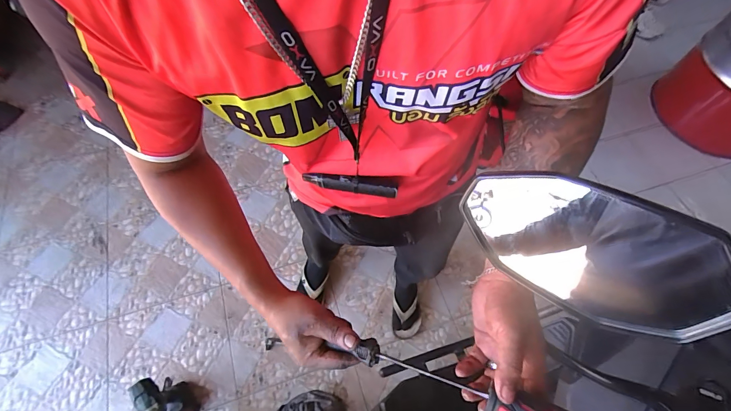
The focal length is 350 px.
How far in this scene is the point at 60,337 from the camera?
1358 millimetres

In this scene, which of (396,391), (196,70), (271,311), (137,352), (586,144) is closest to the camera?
(196,70)

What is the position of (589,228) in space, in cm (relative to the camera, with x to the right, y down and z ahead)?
(33.6, 3.4, 51.9)

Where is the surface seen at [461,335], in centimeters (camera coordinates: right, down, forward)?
(36.2, 49.1, 131.5)

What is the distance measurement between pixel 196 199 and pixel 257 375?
1.05 m

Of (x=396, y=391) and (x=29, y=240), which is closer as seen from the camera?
(x=396, y=391)

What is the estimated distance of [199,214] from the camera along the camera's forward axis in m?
0.43

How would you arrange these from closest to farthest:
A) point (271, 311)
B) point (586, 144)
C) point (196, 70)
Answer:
1. point (196, 70)
2. point (586, 144)
3. point (271, 311)

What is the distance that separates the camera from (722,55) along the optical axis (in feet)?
4.92

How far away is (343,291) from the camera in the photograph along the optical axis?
4.636ft

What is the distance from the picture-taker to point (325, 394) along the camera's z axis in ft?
3.99

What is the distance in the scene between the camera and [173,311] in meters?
1.37

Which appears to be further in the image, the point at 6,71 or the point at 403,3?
the point at 6,71

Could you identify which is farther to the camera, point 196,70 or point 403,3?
point 196,70

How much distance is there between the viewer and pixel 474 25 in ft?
0.80

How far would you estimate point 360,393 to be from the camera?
123.0 centimetres

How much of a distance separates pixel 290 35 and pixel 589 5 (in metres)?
0.21

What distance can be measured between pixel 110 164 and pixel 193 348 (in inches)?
38.50

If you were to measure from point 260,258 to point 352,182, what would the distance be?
0.548ft

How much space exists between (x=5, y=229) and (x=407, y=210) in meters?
2.00

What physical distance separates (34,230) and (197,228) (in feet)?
5.67

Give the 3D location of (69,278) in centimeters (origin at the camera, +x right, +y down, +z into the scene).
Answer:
(-125.0, 30.8, 146.5)

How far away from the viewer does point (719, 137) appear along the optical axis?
5.329ft
